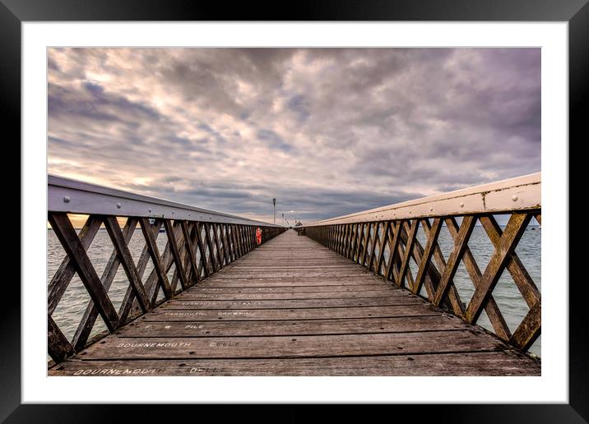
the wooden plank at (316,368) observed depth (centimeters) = 159
